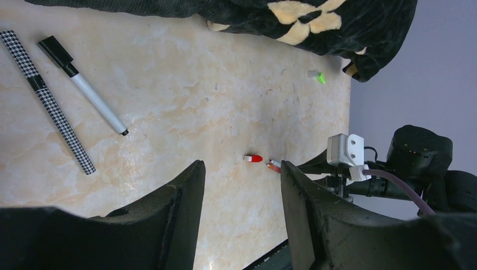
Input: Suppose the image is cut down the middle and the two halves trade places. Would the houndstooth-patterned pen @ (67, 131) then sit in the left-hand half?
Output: No.
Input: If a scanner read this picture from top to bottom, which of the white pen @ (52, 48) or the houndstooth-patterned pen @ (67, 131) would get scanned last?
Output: The houndstooth-patterned pen.
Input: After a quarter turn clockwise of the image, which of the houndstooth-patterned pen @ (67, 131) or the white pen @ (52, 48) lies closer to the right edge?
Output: The white pen.
